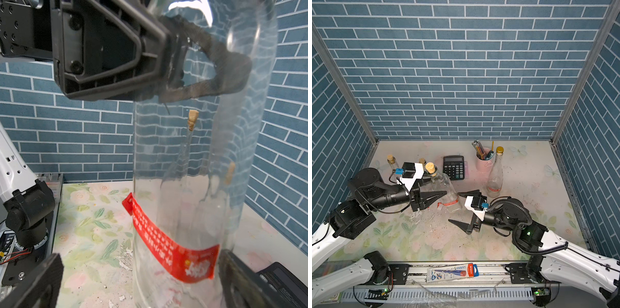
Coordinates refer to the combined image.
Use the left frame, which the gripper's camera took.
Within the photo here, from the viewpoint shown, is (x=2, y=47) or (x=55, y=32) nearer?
(x=55, y=32)

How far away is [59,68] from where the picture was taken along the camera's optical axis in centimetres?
11.2

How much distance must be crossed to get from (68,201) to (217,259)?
1.788ft

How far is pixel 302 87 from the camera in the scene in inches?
24.44

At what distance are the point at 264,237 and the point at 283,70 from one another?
1.778ft

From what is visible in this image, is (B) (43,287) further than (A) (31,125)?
No

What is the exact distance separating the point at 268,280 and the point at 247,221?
237 mm

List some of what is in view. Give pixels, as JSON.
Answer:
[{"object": "red label", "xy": [169, 250]}]

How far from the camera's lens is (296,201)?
0.627m

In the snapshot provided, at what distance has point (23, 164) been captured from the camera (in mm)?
348

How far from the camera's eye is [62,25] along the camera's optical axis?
9.7 centimetres

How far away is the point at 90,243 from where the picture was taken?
42.9 cm

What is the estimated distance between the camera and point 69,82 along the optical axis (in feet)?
0.358

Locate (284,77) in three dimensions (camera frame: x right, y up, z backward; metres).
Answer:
(0.452, 0.249, -0.669)

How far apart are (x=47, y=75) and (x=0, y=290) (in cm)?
53.5

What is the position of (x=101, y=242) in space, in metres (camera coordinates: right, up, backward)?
(-0.142, -0.220, -0.441)

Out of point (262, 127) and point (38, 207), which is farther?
point (262, 127)

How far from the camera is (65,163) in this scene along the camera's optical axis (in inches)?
25.70
